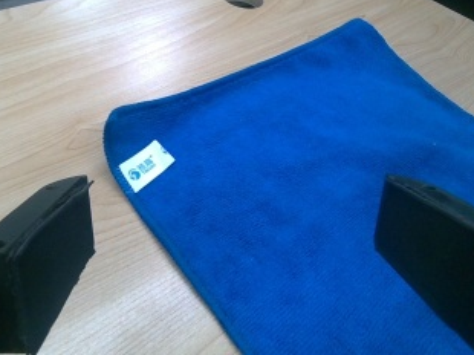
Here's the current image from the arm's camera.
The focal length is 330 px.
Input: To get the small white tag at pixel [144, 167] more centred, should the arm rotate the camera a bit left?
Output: yes
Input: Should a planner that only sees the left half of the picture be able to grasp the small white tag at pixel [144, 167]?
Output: yes
